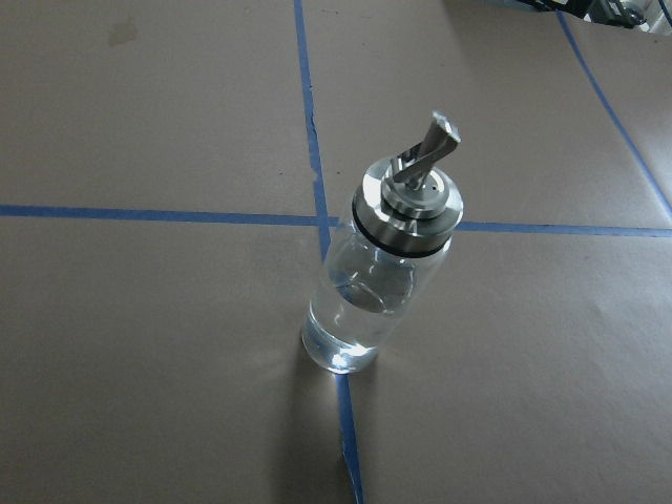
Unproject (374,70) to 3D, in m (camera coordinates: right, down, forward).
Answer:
(0.043, -0.207, 0.560)

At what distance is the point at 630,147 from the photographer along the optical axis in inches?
23.45

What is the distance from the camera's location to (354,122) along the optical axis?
505 mm

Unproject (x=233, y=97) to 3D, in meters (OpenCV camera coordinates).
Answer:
(-0.103, -0.153, 0.484)

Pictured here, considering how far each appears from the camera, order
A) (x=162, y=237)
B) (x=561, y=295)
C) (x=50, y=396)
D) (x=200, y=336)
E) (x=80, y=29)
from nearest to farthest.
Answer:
(x=50, y=396) → (x=200, y=336) → (x=162, y=237) → (x=561, y=295) → (x=80, y=29)

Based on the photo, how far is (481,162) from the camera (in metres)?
0.517

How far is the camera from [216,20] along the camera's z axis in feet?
1.786

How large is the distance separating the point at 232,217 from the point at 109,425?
18.0cm

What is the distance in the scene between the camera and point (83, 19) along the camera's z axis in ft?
1.625

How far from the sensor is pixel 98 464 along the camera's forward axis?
288mm

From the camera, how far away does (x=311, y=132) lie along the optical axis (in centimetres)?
48.2

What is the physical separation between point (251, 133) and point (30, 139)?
0.184 meters

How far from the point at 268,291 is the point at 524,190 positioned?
0.975 ft

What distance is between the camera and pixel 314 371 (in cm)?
34.9

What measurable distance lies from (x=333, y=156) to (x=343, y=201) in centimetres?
5.4

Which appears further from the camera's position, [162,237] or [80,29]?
[80,29]

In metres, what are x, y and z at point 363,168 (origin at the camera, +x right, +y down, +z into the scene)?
(0.026, -0.079, 0.471)

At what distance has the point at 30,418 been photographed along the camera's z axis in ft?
0.960

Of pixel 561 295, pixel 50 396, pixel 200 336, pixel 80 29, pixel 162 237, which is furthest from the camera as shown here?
pixel 80 29

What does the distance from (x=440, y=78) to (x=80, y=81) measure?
38.9cm

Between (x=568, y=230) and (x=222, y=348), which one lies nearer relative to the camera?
(x=222, y=348)

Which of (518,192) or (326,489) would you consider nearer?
(326,489)

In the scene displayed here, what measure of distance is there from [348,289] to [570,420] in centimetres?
22.7
